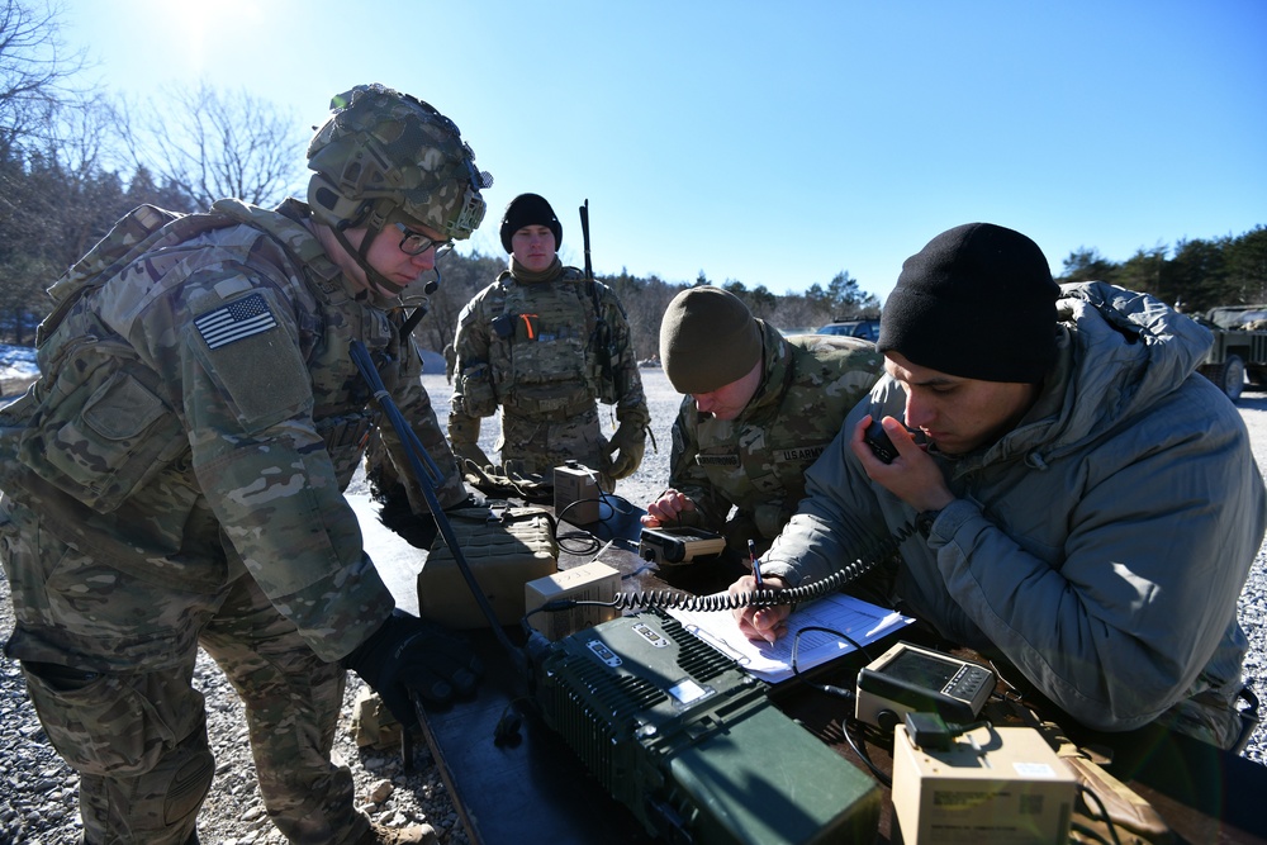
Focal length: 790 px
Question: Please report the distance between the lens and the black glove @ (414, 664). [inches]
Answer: 40.9 inches.

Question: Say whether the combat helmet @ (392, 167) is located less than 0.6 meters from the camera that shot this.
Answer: No.

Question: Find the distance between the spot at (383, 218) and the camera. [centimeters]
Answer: 125.9 centimeters.

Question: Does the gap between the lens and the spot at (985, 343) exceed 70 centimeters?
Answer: Yes.

